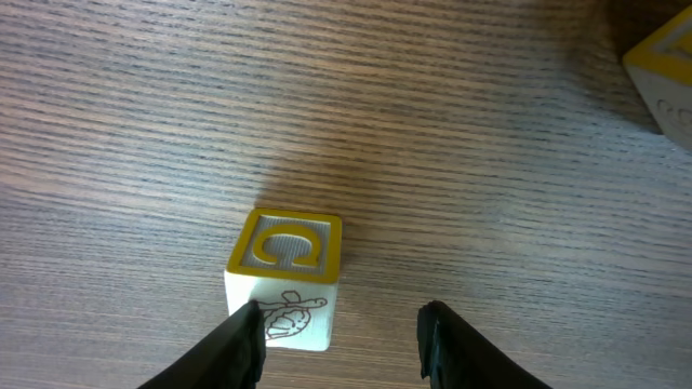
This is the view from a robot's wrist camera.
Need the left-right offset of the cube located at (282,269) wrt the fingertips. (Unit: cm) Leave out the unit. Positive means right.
-1.6
